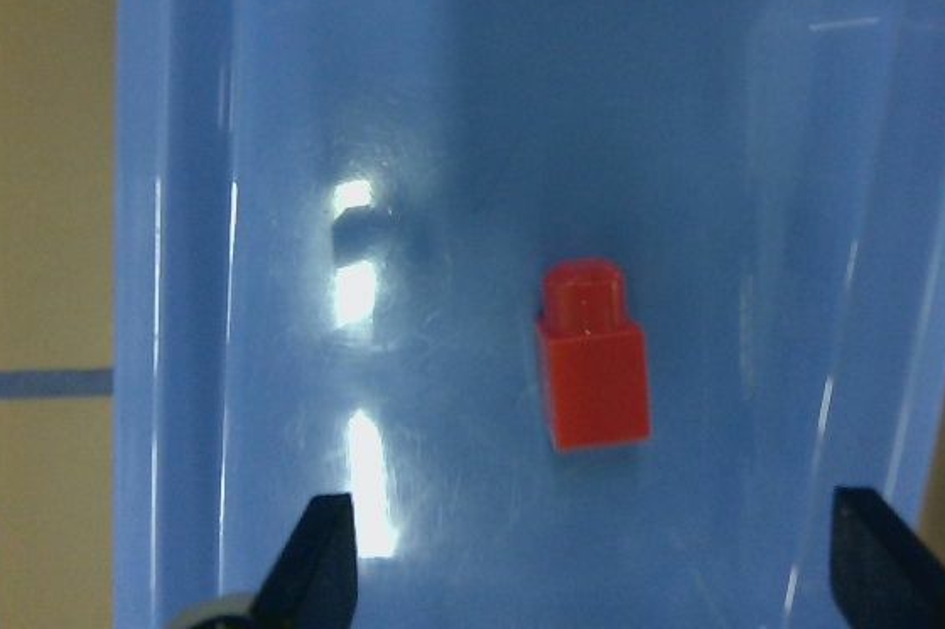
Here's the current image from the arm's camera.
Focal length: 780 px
The hand-frame displacement from the fingertips to the shallow rectangular blue plastic tray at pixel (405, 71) is 0.055 m to the left, 0.098 m up and 0.121 m forward.
The left/right displacement of the small bright red plastic block relative to the tool tip is 0.009 m to the right.
Counting only the direction the gripper points, the small bright red plastic block is ahead of the jaw tips by 0.096 m.
